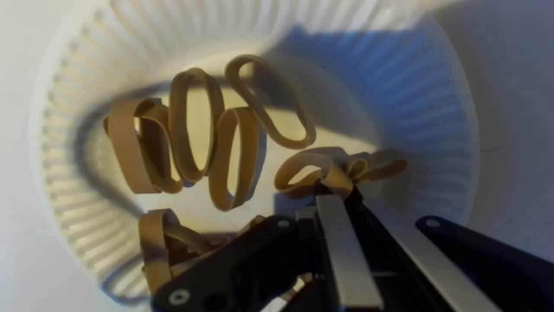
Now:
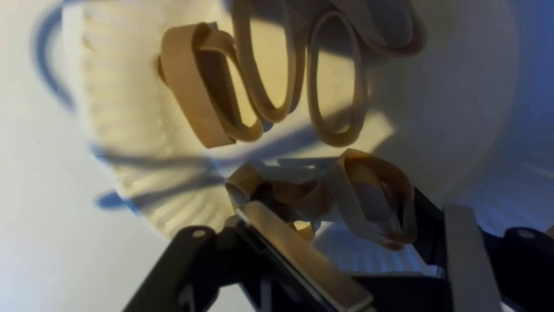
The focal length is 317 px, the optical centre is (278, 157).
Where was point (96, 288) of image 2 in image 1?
out of view
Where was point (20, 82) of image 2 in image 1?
out of view
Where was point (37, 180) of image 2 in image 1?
out of view
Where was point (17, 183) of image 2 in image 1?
out of view
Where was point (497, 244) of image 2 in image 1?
on the gripper
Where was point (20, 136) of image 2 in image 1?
out of view
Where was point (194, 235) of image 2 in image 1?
on the gripper
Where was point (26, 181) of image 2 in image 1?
out of view
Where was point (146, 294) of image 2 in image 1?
on the gripper
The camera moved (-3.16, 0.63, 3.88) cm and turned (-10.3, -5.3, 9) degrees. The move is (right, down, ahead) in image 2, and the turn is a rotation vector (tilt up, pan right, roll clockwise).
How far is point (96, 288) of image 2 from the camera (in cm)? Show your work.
Same point in image 1: out of view, so can't triangulate
Estimated depth ≈ 22.0 cm
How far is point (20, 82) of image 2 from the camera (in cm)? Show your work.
Same point in image 1: out of view, so can't triangulate
Estimated depth ≈ 14.0 cm
